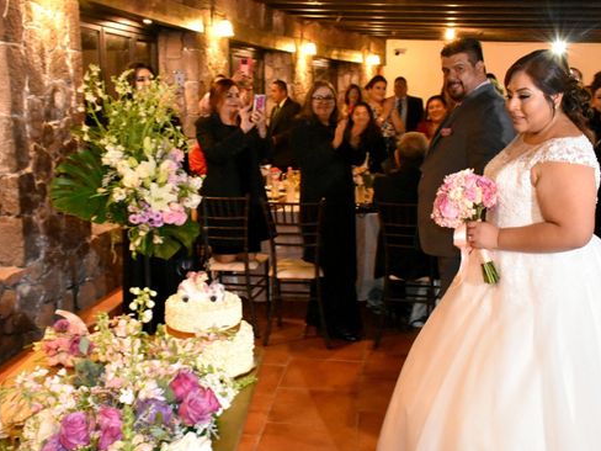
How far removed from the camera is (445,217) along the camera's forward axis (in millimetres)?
2605

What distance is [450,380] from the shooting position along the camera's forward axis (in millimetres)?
2650

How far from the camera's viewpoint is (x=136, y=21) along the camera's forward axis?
639 centimetres

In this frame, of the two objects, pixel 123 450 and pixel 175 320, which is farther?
pixel 175 320

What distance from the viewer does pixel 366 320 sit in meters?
5.31

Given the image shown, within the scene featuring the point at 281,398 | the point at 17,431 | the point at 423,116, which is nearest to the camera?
the point at 17,431

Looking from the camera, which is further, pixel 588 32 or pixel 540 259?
pixel 588 32

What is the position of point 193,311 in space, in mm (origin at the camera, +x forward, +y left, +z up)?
(2281, 329, -264)

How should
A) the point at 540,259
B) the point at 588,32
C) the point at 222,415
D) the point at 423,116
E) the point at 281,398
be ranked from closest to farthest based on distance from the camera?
the point at 222,415, the point at 540,259, the point at 281,398, the point at 423,116, the point at 588,32

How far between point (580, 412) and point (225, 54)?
651cm

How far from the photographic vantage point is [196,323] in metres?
2.27

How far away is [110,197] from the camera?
8.77 ft

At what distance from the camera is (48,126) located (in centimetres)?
461

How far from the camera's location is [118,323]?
1.88 metres

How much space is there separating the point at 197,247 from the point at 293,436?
6.06ft

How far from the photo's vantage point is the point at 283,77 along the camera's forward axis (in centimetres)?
1110

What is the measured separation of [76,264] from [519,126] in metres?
3.47

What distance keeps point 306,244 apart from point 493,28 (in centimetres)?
875

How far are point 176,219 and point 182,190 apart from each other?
12 centimetres

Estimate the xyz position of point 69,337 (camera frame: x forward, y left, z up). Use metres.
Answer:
(1.96, 0.61, -0.30)

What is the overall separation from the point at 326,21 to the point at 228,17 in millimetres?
4136

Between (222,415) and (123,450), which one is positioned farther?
(222,415)

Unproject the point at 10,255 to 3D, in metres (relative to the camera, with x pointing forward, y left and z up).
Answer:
(4.31, 1.70, -0.18)
